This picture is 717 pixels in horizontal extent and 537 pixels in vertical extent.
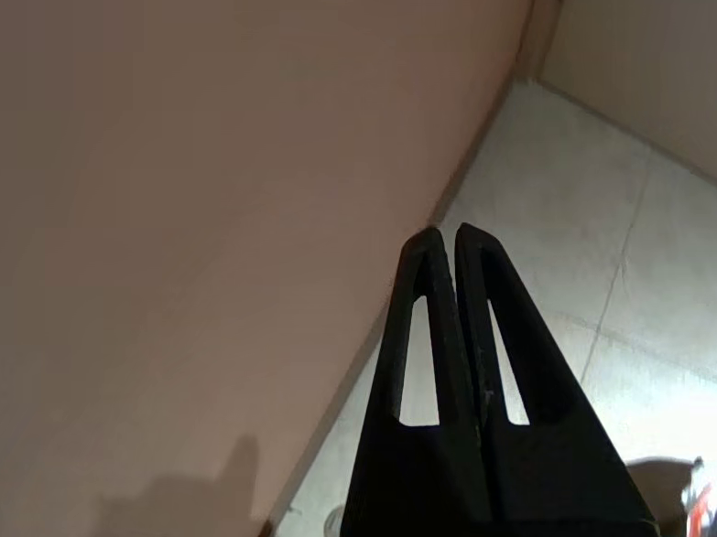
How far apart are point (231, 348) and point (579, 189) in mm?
818

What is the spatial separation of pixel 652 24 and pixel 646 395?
1.965ft

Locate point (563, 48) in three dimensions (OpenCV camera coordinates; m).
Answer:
(0.386, -0.417, 1.097)

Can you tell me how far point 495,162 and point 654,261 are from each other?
328 mm

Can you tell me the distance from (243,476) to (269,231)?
283 mm

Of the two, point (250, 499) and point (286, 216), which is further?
point (250, 499)

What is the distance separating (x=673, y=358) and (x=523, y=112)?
0.543 m

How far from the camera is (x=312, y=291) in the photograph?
552 millimetres

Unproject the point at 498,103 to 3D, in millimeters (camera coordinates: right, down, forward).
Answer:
(266, -315, 1120)

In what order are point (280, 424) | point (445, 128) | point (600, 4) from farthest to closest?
point (600, 4) > point (445, 128) > point (280, 424)

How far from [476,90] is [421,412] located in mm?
482

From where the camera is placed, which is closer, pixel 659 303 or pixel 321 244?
pixel 321 244

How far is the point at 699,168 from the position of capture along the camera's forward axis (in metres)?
1.066

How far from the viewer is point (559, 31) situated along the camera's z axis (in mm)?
1077

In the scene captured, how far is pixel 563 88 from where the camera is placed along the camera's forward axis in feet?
3.821

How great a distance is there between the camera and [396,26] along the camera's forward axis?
0.490m

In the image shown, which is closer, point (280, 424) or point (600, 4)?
point (280, 424)

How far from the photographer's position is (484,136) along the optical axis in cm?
110.2

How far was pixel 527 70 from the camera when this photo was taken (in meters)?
1.173

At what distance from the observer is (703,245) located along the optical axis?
99.6 cm

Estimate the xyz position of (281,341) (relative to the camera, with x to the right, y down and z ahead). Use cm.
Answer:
(-6.8, 6.4, 52.9)

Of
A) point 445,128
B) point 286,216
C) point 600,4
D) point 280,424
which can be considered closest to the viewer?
point 286,216

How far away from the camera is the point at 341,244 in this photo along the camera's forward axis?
1.877 feet
